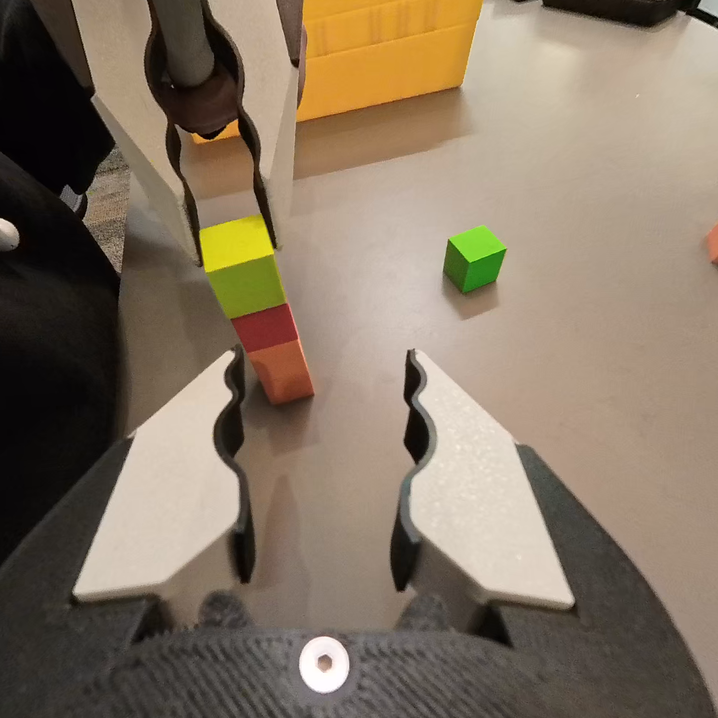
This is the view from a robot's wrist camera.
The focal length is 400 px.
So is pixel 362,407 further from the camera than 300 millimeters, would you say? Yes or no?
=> No
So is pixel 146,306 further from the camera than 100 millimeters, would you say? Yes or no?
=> Yes
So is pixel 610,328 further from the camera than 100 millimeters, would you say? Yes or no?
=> Yes
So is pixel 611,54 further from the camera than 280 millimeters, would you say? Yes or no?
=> Yes
